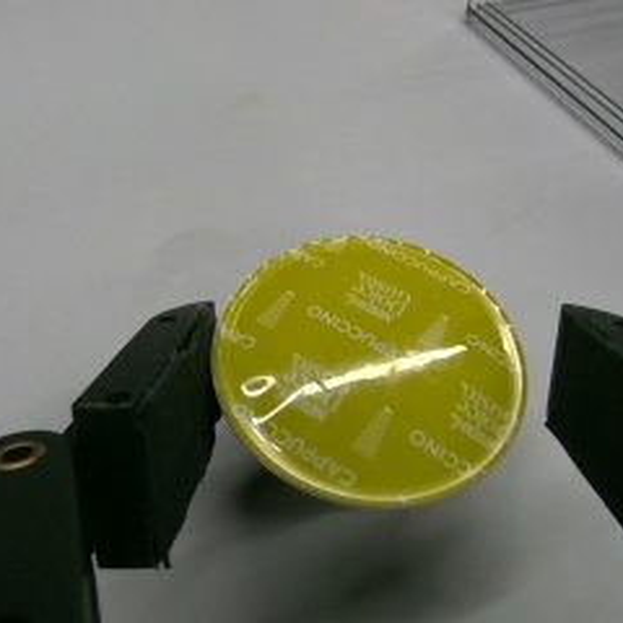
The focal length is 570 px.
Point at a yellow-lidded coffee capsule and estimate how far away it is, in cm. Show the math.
Position in the image: (369, 362)
Edges: (214, 371), (523, 371)
Size in pixels = 523 - 214 = 309 px
True size ~ 5.8 cm
Depth = focal length * true size / size in pixels = 570 * 5.8 / 309 = 10.7 cm
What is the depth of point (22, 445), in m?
0.072
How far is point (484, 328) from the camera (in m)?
0.115
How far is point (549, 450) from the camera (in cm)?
17.4
